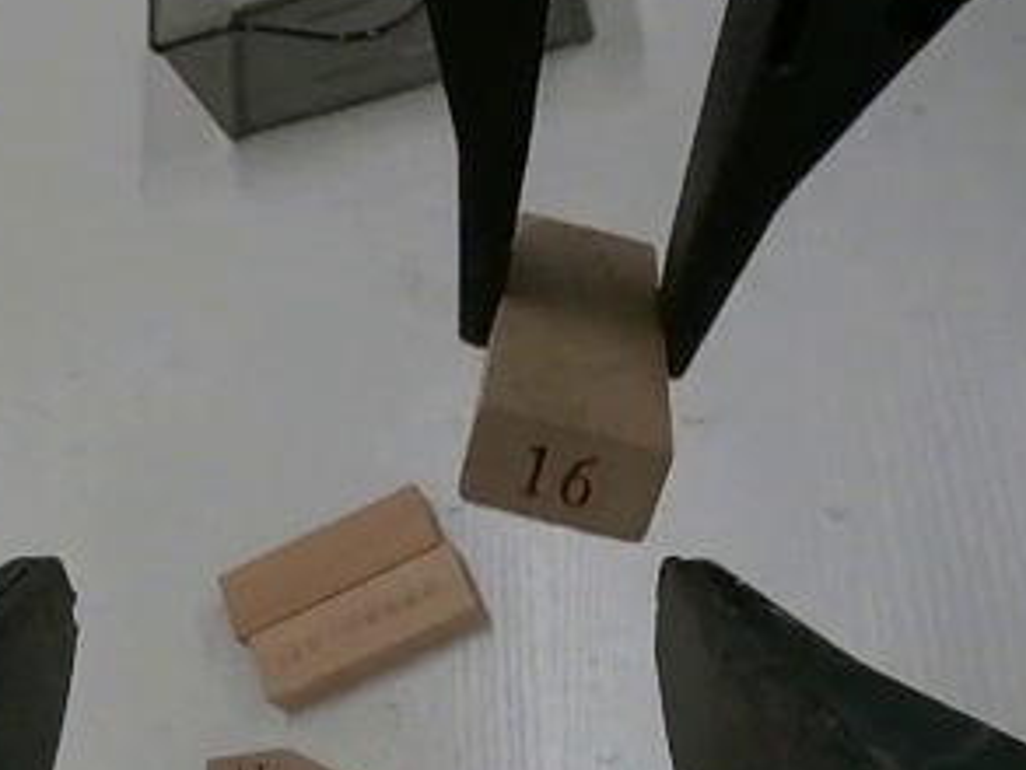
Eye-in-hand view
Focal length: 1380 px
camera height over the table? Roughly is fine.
~41 centimeters
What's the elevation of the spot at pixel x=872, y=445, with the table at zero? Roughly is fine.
~0 centimeters
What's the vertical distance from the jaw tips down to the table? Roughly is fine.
~28 centimeters
